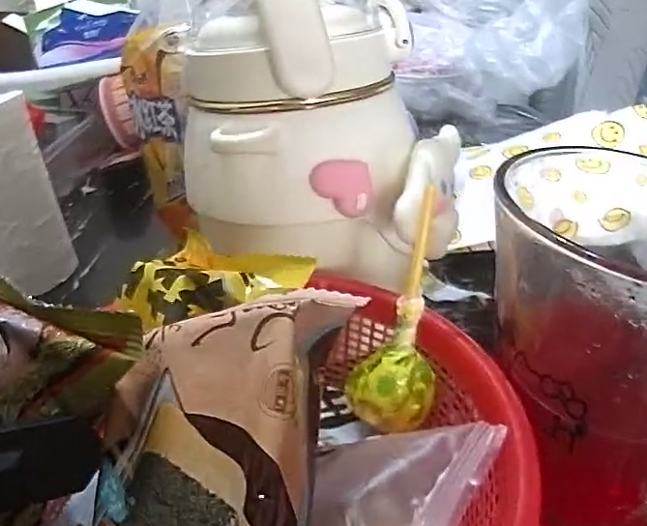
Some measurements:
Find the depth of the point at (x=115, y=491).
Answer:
120 mm
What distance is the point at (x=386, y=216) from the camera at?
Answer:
220 mm
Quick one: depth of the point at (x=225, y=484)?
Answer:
111 mm
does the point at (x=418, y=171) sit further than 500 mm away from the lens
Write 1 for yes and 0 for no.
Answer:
0
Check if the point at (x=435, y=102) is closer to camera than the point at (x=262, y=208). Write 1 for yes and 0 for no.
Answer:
0
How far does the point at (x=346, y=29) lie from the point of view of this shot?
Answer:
206 mm
